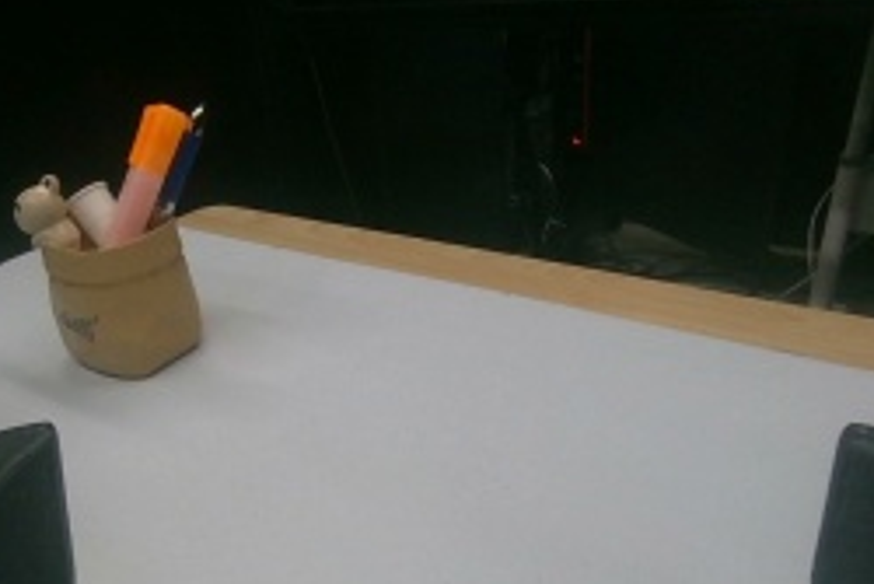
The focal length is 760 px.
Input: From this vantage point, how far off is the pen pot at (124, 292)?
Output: 40.0 centimeters
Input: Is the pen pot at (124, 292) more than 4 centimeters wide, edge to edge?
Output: yes
